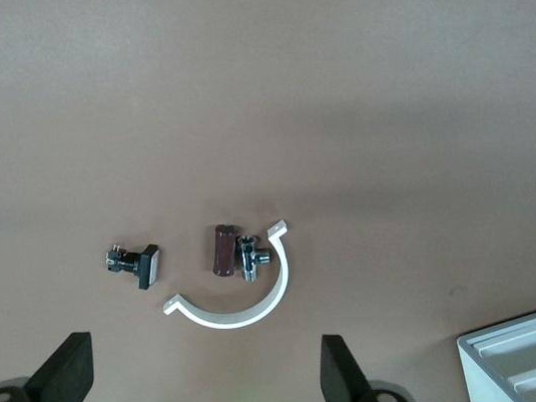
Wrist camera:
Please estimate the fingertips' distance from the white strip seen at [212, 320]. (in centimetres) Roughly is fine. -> 38 cm.
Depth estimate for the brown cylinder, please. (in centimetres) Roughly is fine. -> 48 cm.
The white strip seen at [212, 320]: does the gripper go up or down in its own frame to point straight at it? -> Down.
